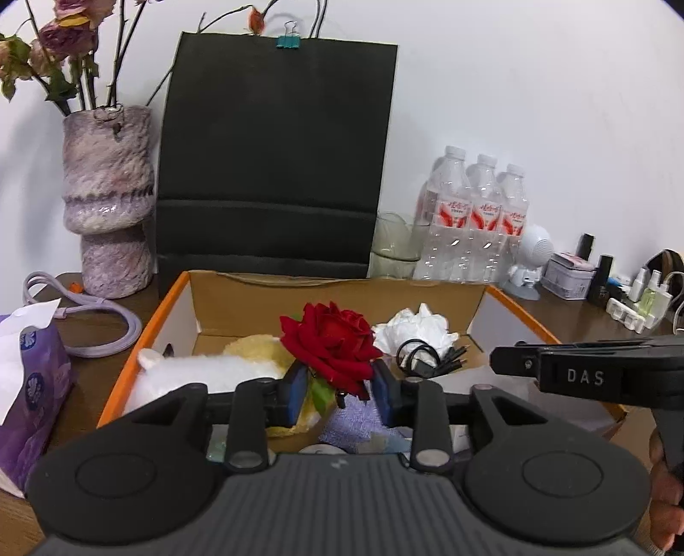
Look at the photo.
**Question:** Of the two, pixel (580, 242) and pixel (310, 13), which is closest to the camera?
**Answer:** Pixel (310, 13), I think.

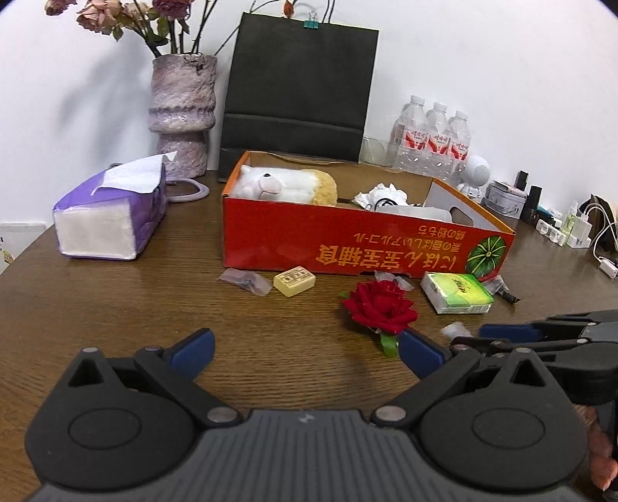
**Question:** Of the two, pixel (183, 72) and pixel (70, 305), which is closest to the camera?
**Answer:** Pixel (70, 305), I think.

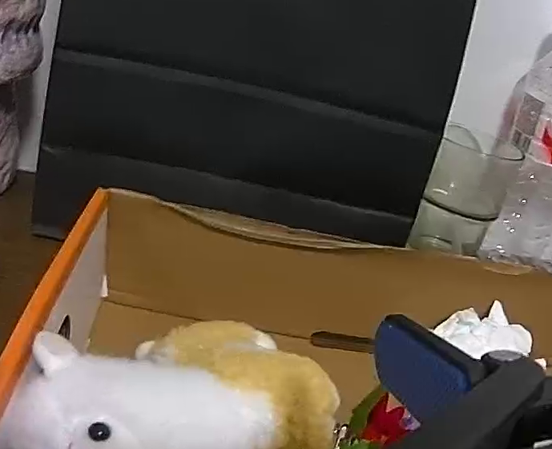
**Question:** Of the two, pixel (515, 396) and pixel (86, 240), which is closest to the camera?
**Answer:** Pixel (515, 396), I think.

